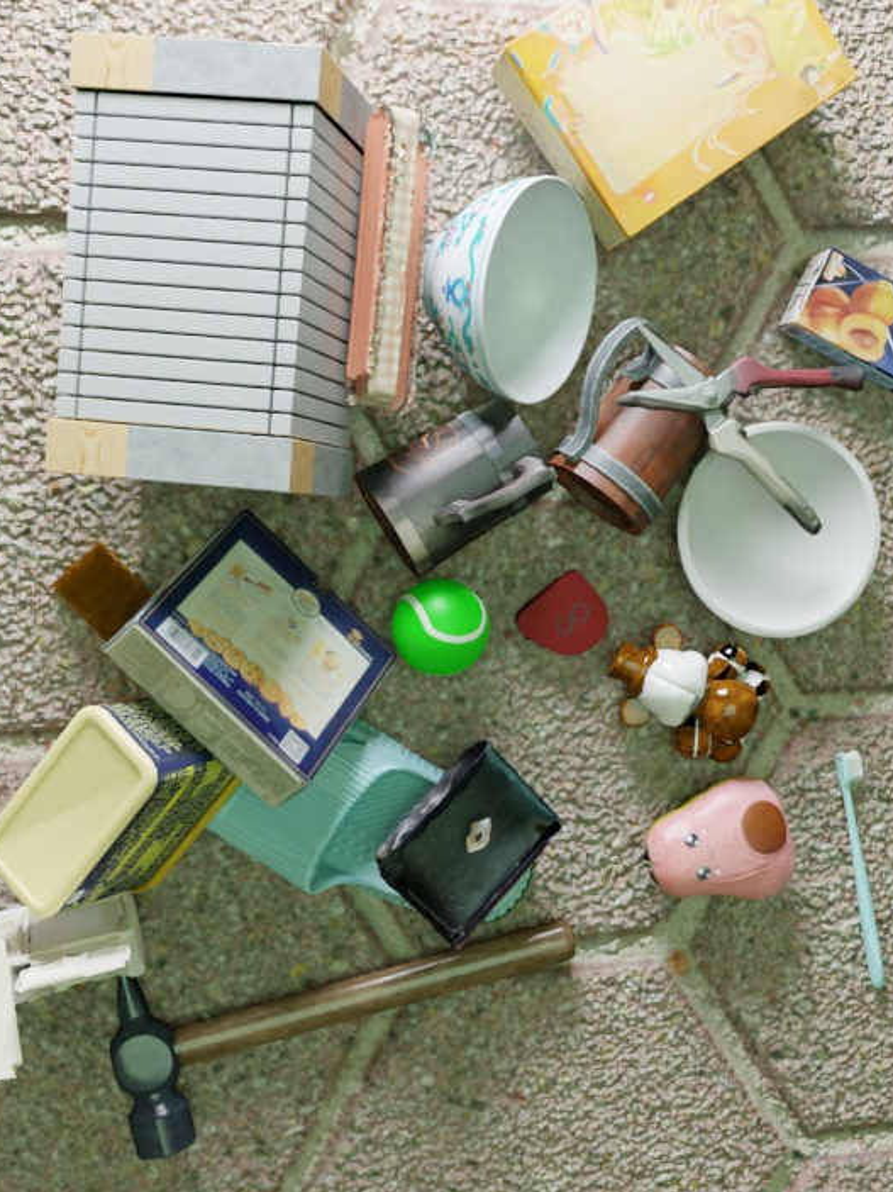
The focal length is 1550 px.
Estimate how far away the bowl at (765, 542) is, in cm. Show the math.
Endpoints: (778, 421), (778, 638)
Actual size ≈ 15.3 cm
Size in pixels = 638 − 421 = 217 px
Depth = focal length × actual size / size in pixels = 1550 × 15.3 / 217 = 109.3 cm
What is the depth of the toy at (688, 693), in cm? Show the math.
Endpoints: (611, 660), (757, 718)
Actual size ≈ 11.0 cm
Size in pixels = √((757 − 611)² + (718 − 660)²) = 157 px
Depth = focal length × actual size / size in pixels = 1550 × 11.0 / 157 = 108.6 cm
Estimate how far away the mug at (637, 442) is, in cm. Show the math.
Endpoints: (683, 349), (578, 502)
Actual size ≈ 12.4 cm
Size in pixels = √((683 − 578)² + (502 − 349)²) = 186 px
Depth = focal length × actual size / size in pixels = 1550 × 12.4 / 186 = 103.3 cm
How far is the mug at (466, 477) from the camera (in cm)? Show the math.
Endpoints: (381, 529), (532, 436)
Actual size ≈ 11.5 cm
Size in pixels = √((532 − 381)² + (529 − 436)²) = 177 px
Depth = focal length × actual size / size in pixels = 1550 × 11.5 / 177 = 100.7 cm
